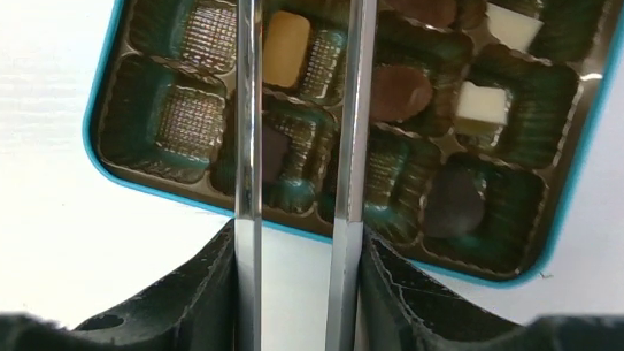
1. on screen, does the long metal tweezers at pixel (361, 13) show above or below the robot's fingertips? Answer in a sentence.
In the picture, the long metal tweezers at pixel (361, 13) is above the robot's fingertips.
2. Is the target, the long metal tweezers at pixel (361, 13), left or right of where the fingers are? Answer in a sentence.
Relative to my fingers, the long metal tweezers at pixel (361, 13) is on my right.
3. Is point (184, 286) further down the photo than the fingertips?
Yes.
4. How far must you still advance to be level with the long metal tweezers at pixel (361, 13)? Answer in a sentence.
The forward distance from the fingertips along the gripper's pointing direction to the long metal tweezers at pixel (361, 13) is 2.2 cm.
